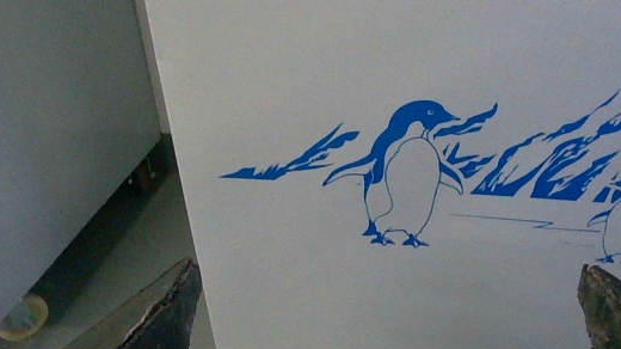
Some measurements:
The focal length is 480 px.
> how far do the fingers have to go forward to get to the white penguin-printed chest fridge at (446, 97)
About 226 mm
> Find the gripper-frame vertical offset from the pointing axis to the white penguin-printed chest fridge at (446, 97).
Down: 43 mm
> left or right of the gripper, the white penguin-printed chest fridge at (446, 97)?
Right
